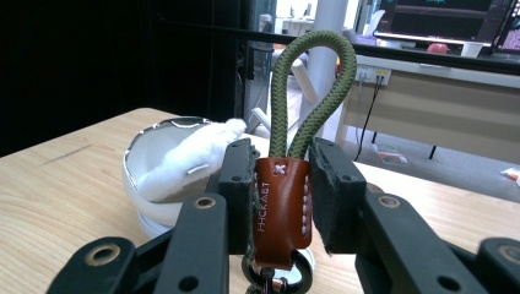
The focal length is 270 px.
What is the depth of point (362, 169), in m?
0.479
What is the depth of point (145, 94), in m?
1.411
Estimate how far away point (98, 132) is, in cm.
52.6
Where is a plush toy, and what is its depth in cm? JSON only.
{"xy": [191, 161], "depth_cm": 23.7}
